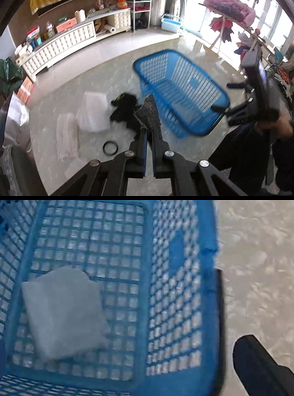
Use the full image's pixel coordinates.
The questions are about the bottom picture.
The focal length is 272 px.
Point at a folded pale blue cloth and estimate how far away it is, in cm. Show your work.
Location: (64, 312)
Edge pixels: (27, 321), (103, 304)
Apparent size = √((103 - 27)² + (321 - 304)²) = 78 px
True size ≈ 7.7 cm
Depth = focal length × true size / apparent size = 272 × 7.7 / 78 = 26.9 cm
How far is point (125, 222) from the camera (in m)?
0.32
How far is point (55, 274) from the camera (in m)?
0.28
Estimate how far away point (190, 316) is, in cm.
15.7
